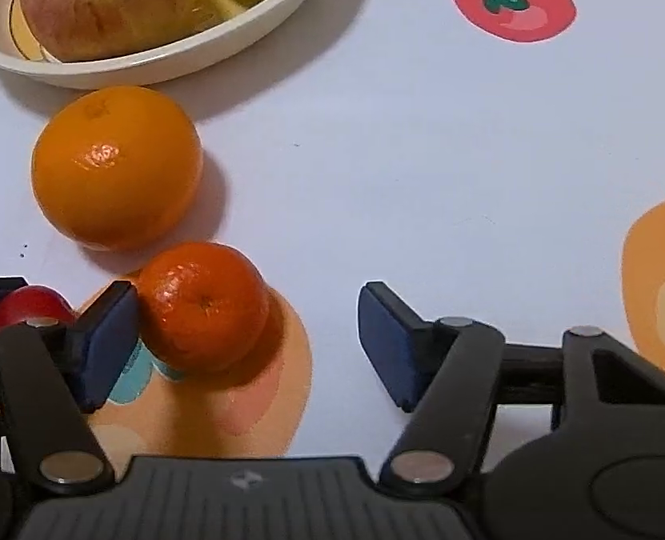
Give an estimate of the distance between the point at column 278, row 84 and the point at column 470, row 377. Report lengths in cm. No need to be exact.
18 cm
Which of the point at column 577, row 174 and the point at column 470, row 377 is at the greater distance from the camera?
the point at column 577, row 174
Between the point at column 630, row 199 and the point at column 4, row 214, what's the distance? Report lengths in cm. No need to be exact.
24 cm
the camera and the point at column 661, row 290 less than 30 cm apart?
yep
